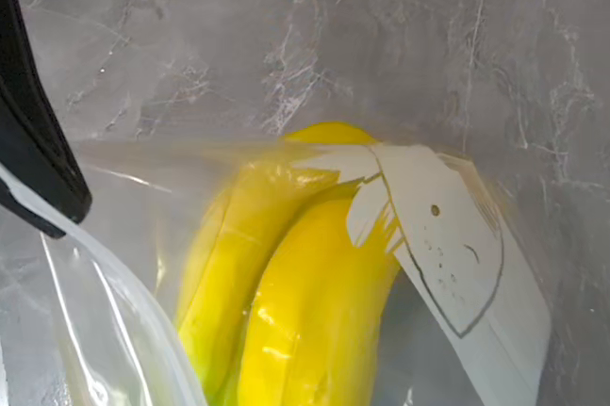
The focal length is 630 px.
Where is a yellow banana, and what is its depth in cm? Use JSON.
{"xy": [321, 295], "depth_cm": 24.4}
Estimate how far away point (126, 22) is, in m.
0.509
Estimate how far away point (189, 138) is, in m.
0.442
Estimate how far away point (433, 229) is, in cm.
23.4
